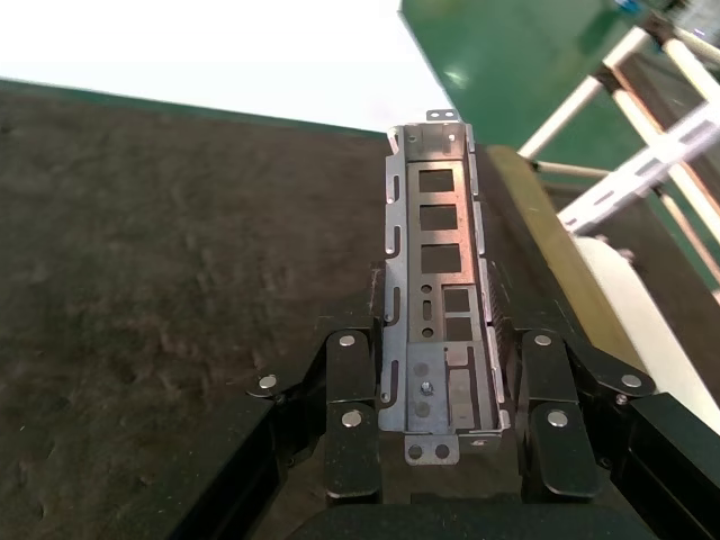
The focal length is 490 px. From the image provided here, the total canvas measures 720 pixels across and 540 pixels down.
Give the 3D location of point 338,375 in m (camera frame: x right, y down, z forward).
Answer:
(-0.005, 0.023, 0.109)

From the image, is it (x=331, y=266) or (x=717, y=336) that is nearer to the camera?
(x=331, y=266)

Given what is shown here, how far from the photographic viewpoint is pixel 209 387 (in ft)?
0.60

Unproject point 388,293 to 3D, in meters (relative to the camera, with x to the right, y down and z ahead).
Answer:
(0.010, 0.007, 0.157)

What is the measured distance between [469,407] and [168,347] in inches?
4.47

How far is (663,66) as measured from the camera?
914 millimetres

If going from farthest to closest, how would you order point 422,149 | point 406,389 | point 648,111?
point 648,111 → point 422,149 → point 406,389

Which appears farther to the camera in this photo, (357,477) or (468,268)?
(468,268)

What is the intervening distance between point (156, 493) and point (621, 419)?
90 millimetres

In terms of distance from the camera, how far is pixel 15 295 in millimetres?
173

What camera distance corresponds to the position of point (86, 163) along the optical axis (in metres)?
0.21

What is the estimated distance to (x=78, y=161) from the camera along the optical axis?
208 millimetres

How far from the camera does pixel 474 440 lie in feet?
0.43

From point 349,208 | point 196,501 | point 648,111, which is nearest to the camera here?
point 196,501

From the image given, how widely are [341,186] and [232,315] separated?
10.5 cm

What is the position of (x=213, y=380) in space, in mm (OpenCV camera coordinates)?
(-54, 41, 186)

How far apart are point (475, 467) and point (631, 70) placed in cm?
94.5

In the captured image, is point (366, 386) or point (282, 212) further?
point (282, 212)

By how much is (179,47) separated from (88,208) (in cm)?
15.0

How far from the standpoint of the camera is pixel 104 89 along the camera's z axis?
0.25 m

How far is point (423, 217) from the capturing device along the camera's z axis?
17.5 centimetres

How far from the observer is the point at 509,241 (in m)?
0.31

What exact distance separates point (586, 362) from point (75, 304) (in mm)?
167
